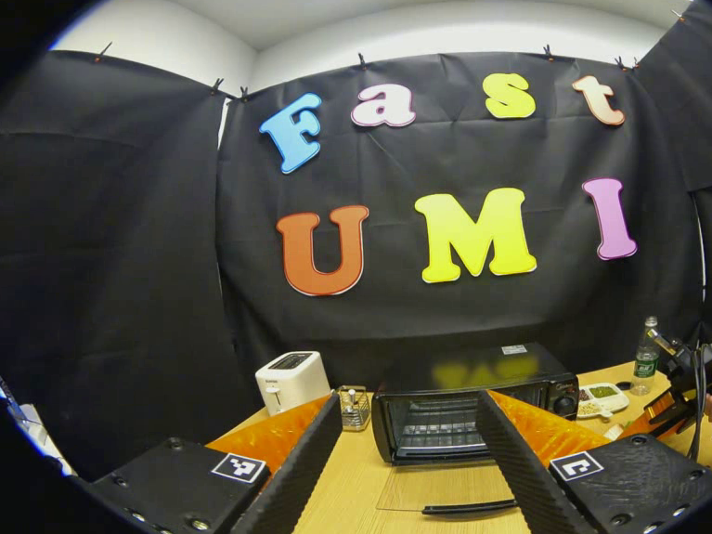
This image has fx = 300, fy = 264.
(1) Given 40 centimetres, is the point at column 400, row 327 nearer the camera than that? (Y/N)
Solution: N.
(2) Compare the depth of the point at column 219, row 453 and the point at column 608, row 415. Which is farther?
Solution: The point at column 608, row 415.
(3) From the point at column 219, row 453, how far is the white toaster seen at column 292, row 381?
Solution: About 57.4 centimetres.
(4) What's the camera's distance to the white toaster seen at column 292, row 381?
Solution: About 59.9 centimetres.
(5) Please report the distance between the lens and the point at column 586, row 164.
Solution: About 67.3 centimetres.
(6) At what distance from the camera does the point at column 401, row 193 appear?
Solution: About 84.7 centimetres.
(7) Going by depth from the camera, is the point at column 285, row 114 the nearer one relative to the point at column 546, row 328? (Y/N)
Solution: N.
(8) What distance separates the point at column 546, row 328 from the point at column 586, row 164?
Solution: About 60.4 centimetres.
